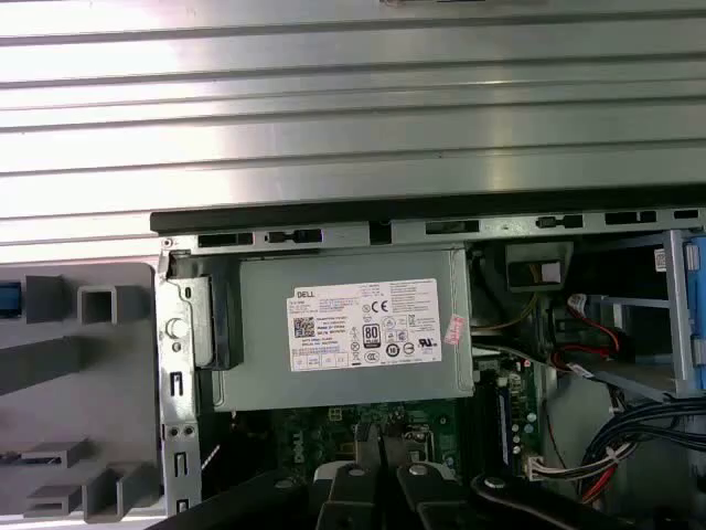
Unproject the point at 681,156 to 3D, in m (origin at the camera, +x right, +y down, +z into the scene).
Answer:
(0.296, -0.102, 0.389)

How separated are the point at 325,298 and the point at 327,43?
0.27 metres

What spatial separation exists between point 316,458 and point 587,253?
261mm

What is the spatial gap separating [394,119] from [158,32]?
22.0 cm

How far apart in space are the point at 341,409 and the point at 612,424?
204mm

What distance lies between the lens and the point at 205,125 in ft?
1.24

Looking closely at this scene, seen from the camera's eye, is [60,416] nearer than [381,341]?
No

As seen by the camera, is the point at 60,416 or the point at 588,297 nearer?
the point at 588,297

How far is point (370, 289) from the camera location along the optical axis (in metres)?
0.22

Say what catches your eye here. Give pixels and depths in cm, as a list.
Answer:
- stickered box (343,387): 22.2 cm
- grey fixture (77,366): 36.3 cm

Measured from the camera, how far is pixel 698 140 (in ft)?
1.28

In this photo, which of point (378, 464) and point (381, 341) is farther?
point (381, 341)

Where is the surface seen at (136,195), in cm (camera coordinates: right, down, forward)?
(-18.7, -6.4, 37.5)

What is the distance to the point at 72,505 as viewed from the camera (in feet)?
1.12

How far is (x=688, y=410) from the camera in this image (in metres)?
0.28

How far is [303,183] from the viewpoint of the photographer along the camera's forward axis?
14.91 inches

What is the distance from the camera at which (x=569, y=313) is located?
31.9 cm

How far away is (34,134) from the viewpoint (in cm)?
37.4
